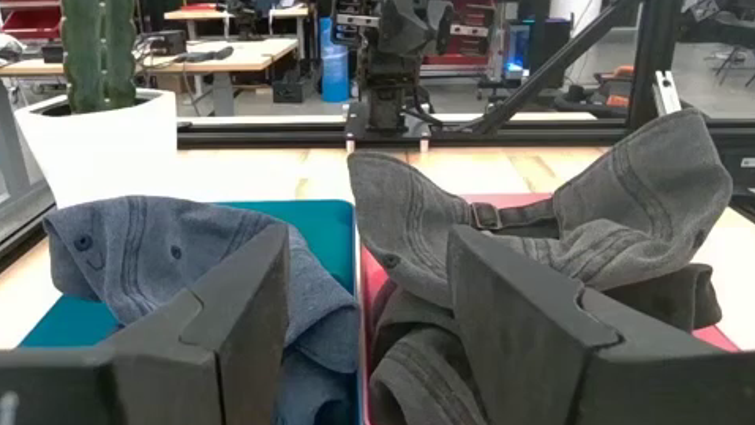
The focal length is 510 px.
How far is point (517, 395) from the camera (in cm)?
7.6
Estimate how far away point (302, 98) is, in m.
2.385
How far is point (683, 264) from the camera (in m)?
0.218
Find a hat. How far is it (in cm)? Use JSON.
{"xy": [616, 231], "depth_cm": 23.3}
